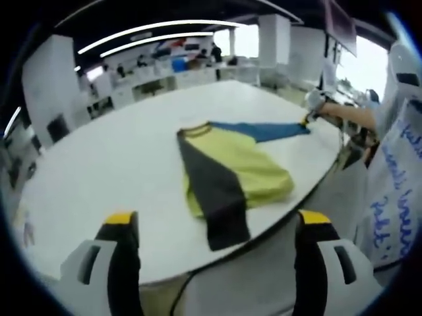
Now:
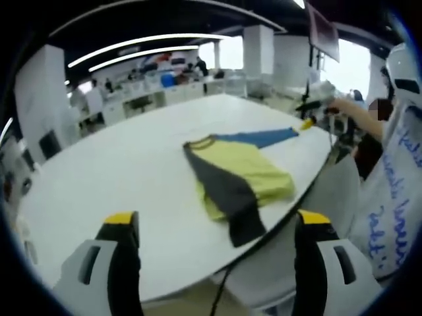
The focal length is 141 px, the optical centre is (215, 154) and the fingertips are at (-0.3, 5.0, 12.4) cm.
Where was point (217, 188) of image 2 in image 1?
[204, 182]
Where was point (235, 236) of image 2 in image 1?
[213, 239]
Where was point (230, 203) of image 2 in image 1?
[214, 201]
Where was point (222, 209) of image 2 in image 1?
[203, 207]
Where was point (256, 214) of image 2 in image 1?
[242, 217]
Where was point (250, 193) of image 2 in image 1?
[238, 192]
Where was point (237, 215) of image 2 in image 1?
[218, 216]
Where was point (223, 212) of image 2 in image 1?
[202, 211]
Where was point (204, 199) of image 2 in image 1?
[187, 193]
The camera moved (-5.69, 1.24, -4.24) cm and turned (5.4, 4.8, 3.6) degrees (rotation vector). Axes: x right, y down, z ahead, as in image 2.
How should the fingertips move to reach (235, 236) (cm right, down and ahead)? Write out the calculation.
In image 1: (213, 239)
Lens distortion: too large to triangulate
Depth by eye ≈ 27.5 cm
Right of the camera ≈ 4.4 cm
Down from the camera ≈ 18.4 cm
From the fingertips = (right, down, depth) - fingertips = (4.4, 18.4, 27.5) - (-0.3, 5.0, 12.4) = (4.7, 13.4, 15.1) cm
Would closing now pinch that exact spot? no
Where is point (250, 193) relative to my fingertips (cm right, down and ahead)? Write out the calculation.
In image 1: (238, 192)
Lens distortion: small
Without the rotation = (238, 192) rotated by (-5.4, -4.8, -3.6) degrees = (229, 205)
Disparity in x = 229 - 250 = -21 px
Pixels from centre = 229 - 215 = 14 px
Depth = (focal length × move right - pixels from centre × move ahead) / disparity = (141 × (-5.69) - 14 × (-4.24)) / (-21) = (-802.29 - (-59.36)) / (-21) = -742.93 / (-21) = 35.4 cm
Right of the camera ≈ 9.1 cm
Down from the camera ≈ 10.4 cm
From the fingertips = (right, down, depth) - fingertips = (9.1, 10.4, 35.4) - (-0.3, 5.0, 12.4) = (9.4, 5.4, 23.0) cm
Would closing now pinch that exact spot? no
